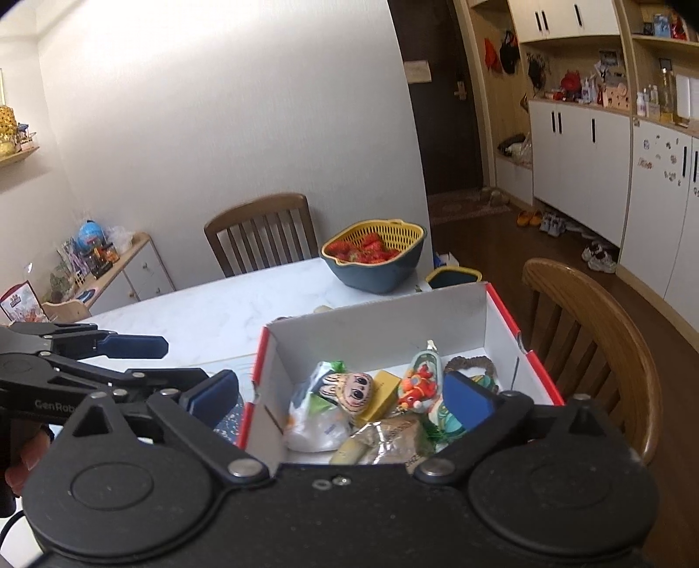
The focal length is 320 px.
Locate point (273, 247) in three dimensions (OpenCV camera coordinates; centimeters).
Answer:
(-30.5, -22.7, 140.7)

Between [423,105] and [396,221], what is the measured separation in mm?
2532

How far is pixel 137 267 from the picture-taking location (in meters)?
1.21

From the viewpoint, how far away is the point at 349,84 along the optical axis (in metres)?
1.12

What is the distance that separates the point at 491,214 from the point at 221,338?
8.500 feet

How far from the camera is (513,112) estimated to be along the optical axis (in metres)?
2.39

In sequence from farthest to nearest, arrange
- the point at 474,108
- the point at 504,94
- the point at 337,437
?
the point at 474,108 → the point at 504,94 → the point at 337,437

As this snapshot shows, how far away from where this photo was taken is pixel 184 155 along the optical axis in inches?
46.82

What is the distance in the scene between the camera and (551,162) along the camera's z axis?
6.094 feet

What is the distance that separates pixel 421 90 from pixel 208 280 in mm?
2442

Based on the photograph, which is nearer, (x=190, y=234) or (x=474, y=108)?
(x=190, y=234)

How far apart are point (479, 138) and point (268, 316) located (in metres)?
3.01

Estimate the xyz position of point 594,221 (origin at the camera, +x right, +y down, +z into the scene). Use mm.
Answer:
(1634, -499, 1598)

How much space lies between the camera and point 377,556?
36mm

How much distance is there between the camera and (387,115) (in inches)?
47.38

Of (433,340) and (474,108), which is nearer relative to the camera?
(433,340)

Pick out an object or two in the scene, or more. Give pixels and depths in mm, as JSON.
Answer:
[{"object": "wooden chair", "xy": [612, 332], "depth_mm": 365}]

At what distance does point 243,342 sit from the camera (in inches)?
22.17
